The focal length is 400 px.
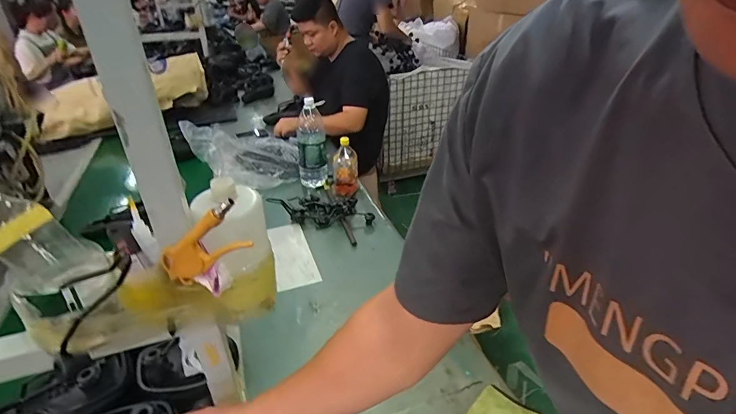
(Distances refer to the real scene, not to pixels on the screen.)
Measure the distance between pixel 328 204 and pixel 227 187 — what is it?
745 millimetres

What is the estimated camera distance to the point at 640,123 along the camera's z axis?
19.4 centimetres

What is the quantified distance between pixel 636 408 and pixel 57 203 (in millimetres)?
1834

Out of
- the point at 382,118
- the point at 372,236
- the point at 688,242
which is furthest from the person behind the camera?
the point at 382,118

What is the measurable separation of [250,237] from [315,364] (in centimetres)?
18.9

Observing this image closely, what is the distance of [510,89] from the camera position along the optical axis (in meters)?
0.264

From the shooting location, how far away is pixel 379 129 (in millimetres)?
2044

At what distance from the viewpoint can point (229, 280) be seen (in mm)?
541

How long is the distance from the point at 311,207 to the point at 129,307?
2.708 feet

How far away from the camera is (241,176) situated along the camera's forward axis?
4.826 feet

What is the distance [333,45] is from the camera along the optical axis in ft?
6.117

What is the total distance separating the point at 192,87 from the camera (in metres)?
2.130

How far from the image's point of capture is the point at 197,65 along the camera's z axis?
2.201 metres

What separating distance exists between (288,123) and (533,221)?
166.2 centimetres

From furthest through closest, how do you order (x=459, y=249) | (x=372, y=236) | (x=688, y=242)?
(x=372, y=236), (x=459, y=249), (x=688, y=242)

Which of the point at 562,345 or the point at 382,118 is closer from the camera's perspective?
the point at 562,345

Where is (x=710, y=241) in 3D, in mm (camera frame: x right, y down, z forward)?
(144, 14, 167)

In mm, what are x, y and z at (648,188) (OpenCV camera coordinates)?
(134, -9, 190)

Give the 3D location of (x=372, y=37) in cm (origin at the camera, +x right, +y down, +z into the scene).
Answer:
(3.1, -110.5, 259.4)

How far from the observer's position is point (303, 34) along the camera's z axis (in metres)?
1.812

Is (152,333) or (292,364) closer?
(152,333)

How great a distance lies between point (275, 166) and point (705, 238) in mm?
1408

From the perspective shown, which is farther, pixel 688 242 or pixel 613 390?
pixel 613 390
